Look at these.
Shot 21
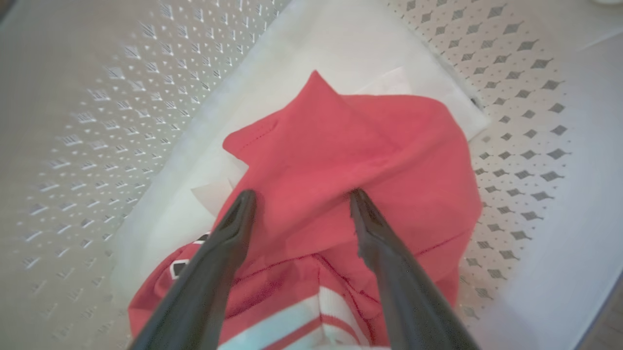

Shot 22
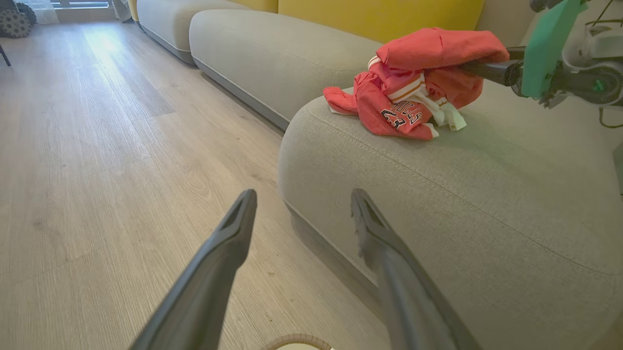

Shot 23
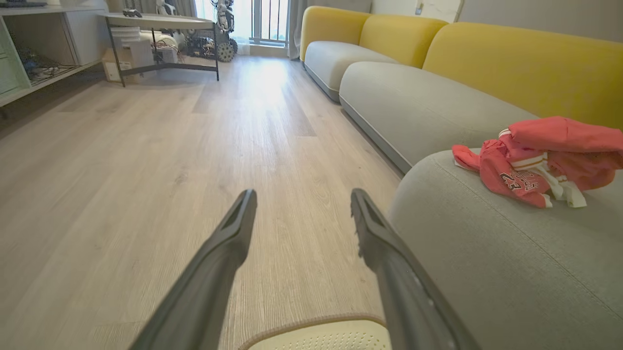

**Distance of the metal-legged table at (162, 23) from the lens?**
160.0 centimetres

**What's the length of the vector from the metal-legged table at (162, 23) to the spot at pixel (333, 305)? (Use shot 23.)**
199.4 centimetres

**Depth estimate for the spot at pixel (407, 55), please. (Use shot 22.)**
31.3 centimetres

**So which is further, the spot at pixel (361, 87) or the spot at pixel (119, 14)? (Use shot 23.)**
the spot at pixel (119, 14)

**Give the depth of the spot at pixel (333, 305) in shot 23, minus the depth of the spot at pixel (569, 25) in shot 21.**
47.7 centimetres

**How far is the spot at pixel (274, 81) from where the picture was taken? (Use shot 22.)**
86.7 centimetres

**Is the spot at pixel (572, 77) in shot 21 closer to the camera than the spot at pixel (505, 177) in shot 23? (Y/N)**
Y

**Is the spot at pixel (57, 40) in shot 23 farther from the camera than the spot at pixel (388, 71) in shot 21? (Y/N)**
Y

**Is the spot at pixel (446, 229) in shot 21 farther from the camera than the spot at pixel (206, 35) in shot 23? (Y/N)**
N

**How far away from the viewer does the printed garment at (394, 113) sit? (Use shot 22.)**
34.8 centimetres

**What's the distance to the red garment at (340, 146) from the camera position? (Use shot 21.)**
10.9 centimetres

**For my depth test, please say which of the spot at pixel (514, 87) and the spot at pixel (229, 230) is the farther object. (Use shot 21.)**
the spot at pixel (514, 87)

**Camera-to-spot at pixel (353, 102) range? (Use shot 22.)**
40.7 centimetres

